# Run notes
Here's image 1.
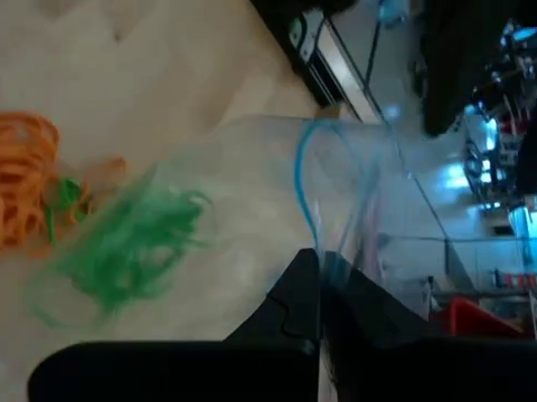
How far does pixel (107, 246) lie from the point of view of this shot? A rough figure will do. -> 30 centimeters
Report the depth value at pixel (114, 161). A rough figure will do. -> 32 centimeters
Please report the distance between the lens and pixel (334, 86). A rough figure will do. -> 66 centimeters
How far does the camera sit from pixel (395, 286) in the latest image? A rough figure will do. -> 262 centimeters
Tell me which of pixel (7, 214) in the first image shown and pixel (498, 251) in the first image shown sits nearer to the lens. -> pixel (7, 214) in the first image shown
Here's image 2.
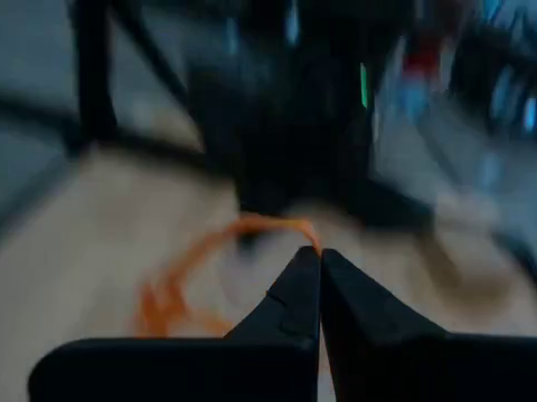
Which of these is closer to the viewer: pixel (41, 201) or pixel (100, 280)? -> pixel (100, 280)
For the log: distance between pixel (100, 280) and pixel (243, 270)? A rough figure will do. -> 15 centimeters
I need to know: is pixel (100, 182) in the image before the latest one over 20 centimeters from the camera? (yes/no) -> yes
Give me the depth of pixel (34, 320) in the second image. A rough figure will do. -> 33 centimeters
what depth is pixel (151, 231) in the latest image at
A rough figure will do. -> 45 centimeters
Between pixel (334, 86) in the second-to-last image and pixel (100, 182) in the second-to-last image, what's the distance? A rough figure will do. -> 48 centimeters
